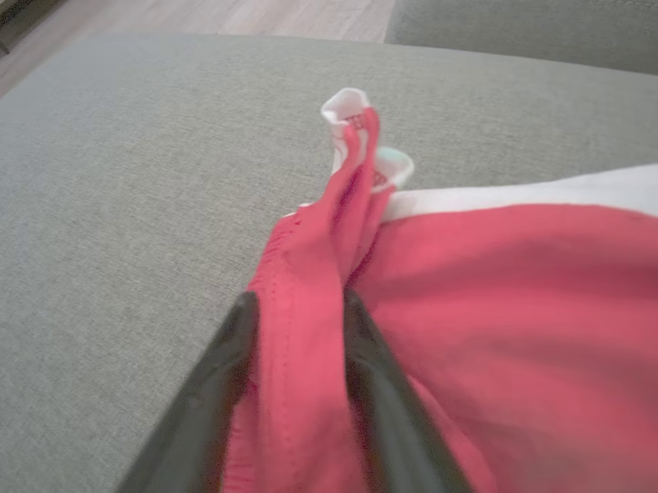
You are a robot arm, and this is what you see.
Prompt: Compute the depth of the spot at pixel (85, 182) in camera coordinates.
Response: 22.8 centimetres

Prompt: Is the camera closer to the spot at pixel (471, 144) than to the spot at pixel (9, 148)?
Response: yes

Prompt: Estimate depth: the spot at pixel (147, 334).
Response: 15.3 centimetres

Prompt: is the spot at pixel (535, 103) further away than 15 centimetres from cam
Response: yes

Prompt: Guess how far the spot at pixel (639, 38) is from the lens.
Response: 32.0 centimetres

